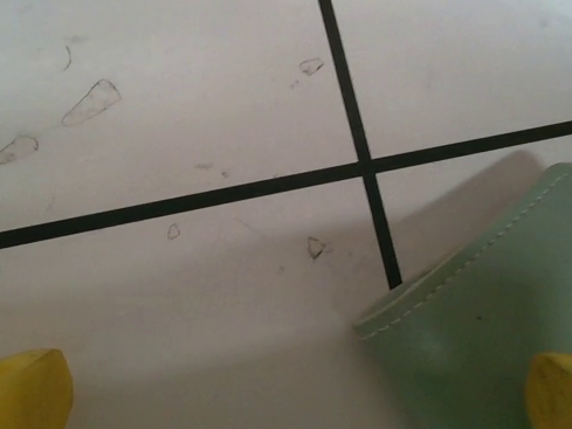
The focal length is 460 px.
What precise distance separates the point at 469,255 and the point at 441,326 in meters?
0.018

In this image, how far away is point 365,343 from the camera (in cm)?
11.5

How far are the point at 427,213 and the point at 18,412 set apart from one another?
99mm

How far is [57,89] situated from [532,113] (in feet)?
0.421

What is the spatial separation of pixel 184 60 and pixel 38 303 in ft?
0.226

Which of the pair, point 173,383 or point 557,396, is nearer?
point 557,396

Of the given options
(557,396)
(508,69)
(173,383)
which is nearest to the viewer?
(557,396)

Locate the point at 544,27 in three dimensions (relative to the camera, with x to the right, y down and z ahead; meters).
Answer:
(0.077, -0.056, 0.135)

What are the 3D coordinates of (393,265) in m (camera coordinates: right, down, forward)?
(0.028, 0.013, 0.119)

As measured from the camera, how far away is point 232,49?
121 millimetres

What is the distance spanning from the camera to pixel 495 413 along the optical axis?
99 mm

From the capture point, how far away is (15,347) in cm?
10.5

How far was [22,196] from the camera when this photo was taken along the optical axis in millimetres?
110

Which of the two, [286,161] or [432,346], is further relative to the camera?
[286,161]

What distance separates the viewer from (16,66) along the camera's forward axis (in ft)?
0.372

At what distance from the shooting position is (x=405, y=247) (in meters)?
0.120

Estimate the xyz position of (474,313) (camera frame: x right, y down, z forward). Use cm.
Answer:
(4.1, 2.2, 10.1)

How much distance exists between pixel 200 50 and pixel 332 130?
4.0cm

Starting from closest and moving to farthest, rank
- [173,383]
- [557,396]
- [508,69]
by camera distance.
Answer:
[557,396] < [173,383] < [508,69]

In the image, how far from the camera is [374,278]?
118 millimetres

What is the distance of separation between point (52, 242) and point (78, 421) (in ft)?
0.135

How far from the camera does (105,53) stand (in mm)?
117

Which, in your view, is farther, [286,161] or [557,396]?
[286,161]
